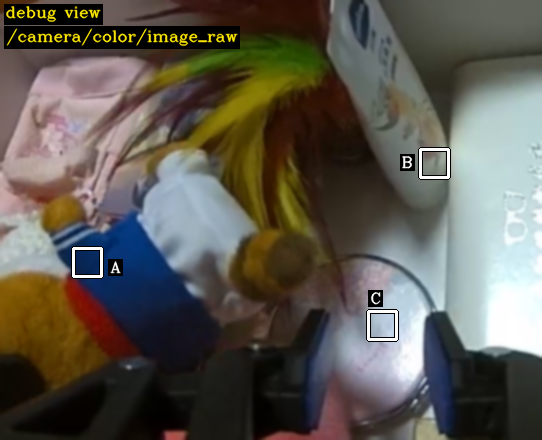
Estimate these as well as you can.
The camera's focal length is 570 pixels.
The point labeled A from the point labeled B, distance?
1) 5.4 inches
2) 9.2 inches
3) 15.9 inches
1
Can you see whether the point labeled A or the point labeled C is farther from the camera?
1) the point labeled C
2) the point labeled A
1
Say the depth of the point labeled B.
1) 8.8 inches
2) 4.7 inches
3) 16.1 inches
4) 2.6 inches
1
